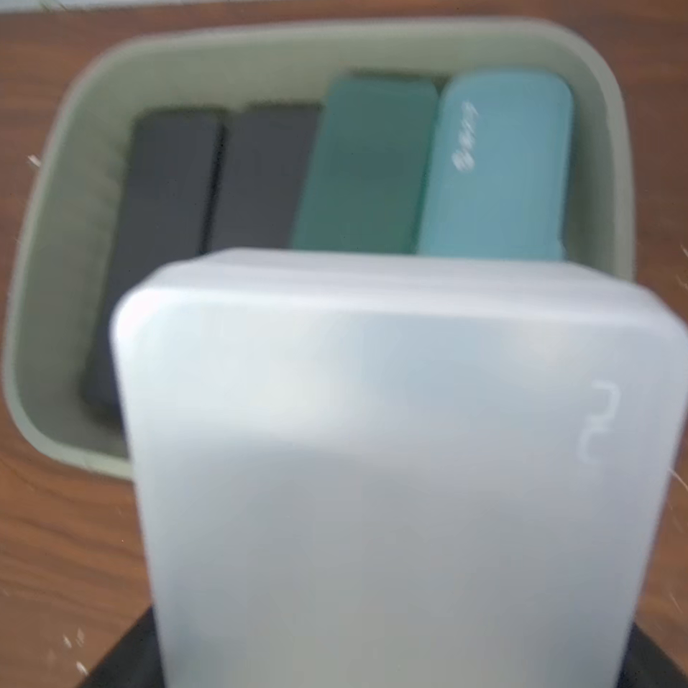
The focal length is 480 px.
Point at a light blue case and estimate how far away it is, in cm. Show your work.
Position in the image: (504, 129)
Edges: (430, 159), (568, 167)
Size in pixels = sqrt((568 - 430)^2 + (167 - 159)^2) = 138 px
Actual size ≈ 7.7 cm
Distance = focal length * actual size / size in pixels = 480 * 7.7 / 138 = 26.8 cm
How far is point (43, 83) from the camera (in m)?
0.440
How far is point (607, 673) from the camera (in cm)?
5.9
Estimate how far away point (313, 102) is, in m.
0.334
